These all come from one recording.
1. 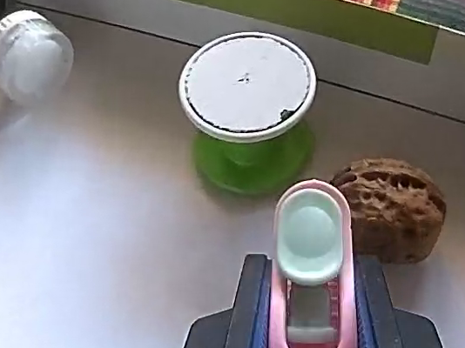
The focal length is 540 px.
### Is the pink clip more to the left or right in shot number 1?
Right

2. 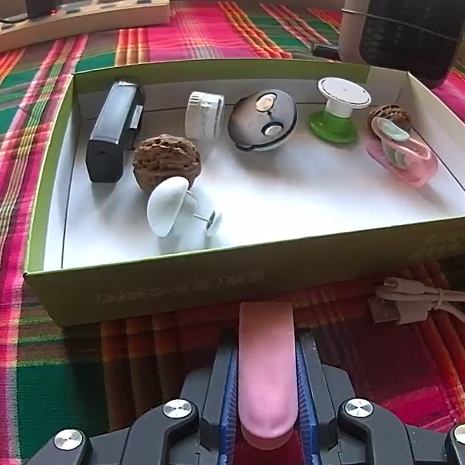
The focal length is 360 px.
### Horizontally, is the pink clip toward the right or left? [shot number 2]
Right

